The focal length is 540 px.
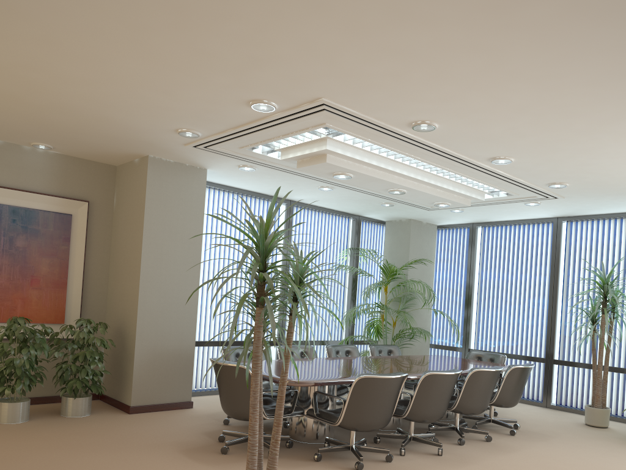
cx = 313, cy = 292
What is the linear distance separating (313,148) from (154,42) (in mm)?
2194

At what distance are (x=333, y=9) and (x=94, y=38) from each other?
1.60 m

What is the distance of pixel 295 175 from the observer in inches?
269

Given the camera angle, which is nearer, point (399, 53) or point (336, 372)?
point (399, 53)

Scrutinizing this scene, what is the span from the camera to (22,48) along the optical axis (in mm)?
3654

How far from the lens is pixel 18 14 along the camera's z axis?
126 inches

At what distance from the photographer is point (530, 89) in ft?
12.4

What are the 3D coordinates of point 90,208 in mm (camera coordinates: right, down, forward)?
(-2814, -1063, 6828)

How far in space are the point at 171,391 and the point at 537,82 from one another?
203 inches

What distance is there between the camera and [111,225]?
276 inches

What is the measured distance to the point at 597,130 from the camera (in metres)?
4.51

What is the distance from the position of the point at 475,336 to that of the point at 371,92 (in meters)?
6.60

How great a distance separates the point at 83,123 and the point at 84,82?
1.16 metres

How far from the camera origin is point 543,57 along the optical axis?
130 inches

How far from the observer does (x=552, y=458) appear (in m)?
5.56

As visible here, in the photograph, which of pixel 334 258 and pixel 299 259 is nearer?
pixel 299 259

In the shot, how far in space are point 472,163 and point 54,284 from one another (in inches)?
199

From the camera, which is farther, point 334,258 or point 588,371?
point 334,258

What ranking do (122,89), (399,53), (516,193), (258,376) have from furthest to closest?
1. (516,193)
2. (122,89)
3. (399,53)
4. (258,376)

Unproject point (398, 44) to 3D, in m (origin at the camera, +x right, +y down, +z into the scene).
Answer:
(0.52, -1.50, 3.26)

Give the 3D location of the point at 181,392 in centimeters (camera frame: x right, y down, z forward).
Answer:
(-164, 125, 674)

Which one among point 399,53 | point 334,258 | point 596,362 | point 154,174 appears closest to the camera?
point 399,53

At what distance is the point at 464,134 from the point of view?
4.84 metres
